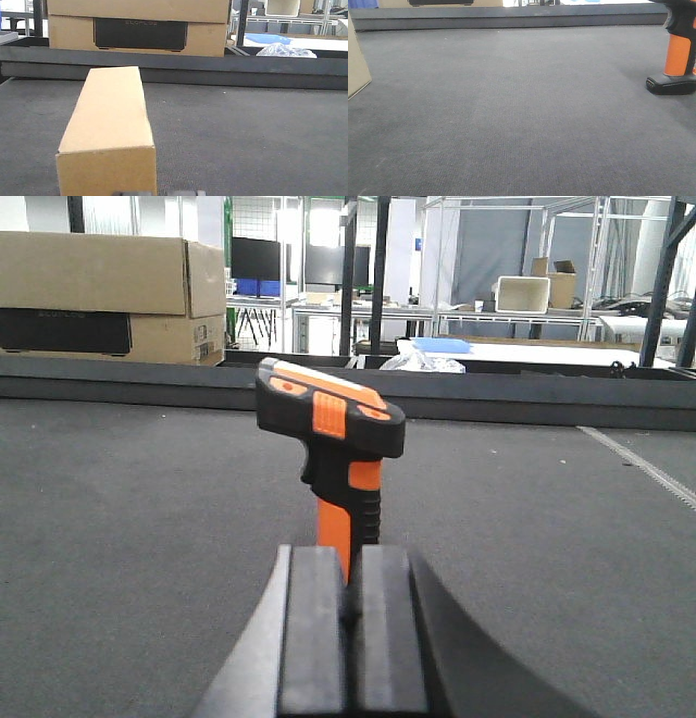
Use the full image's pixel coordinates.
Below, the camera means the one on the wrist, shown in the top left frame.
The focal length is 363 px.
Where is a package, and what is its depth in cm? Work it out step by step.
Position in the image: (109, 146)
Endpoints: (56, 161), (155, 149)
Span in pixels = √((155 − 56)² + (161 − 149)²) = 100 px
True span ≈ 5.4 cm
Depth = focal length × true span ÷ span in pixels = 363 × 5.4 ÷ 100 = 19.6 cm
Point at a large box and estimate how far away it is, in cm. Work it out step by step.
Position in the image: (137, 6)
Endpoints: (45, 3), (229, 14)
Span in pixels = √((229 − 45)² + (14 − 3)²) = 184 px
True span ≈ 47.8 cm
Depth = focal length × true span ÷ span in pixels = 363 × 47.8 ÷ 184 = 94.3 cm
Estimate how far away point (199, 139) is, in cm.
62.5
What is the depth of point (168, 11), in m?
0.950
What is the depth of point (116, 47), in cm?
97.3
